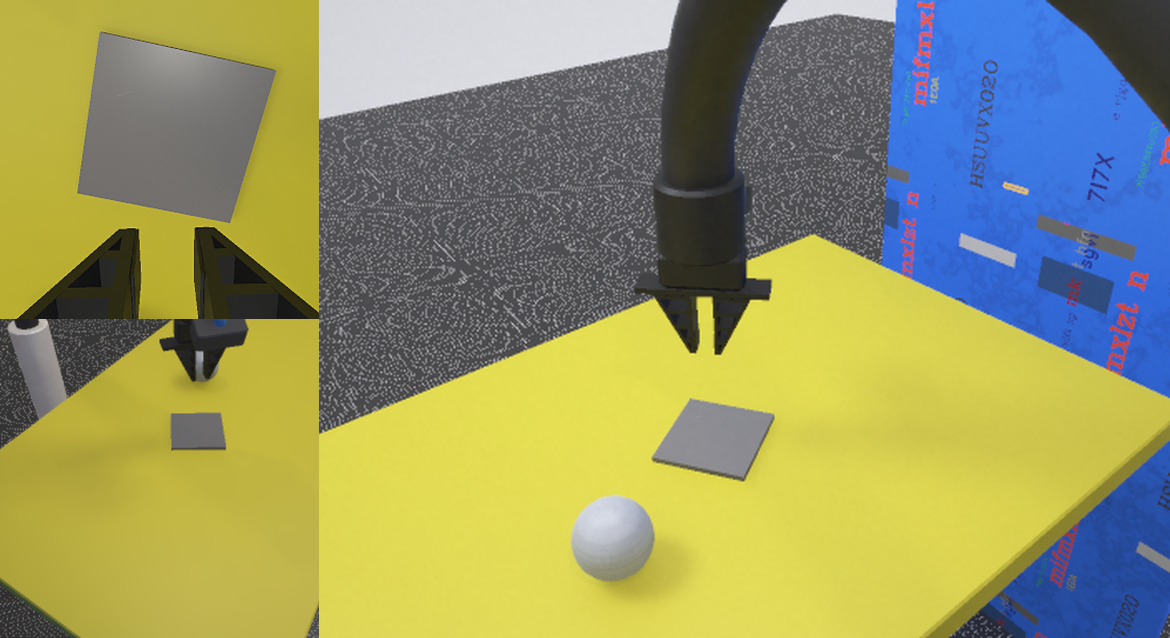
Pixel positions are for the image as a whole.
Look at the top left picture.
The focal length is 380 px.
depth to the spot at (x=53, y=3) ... 18.0 cm
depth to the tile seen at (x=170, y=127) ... 19.4 cm
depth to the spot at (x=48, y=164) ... 21.0 cm
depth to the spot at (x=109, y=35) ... 17.9 cm
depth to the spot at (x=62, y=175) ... 21.3 cm
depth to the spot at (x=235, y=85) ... 18.5 cm
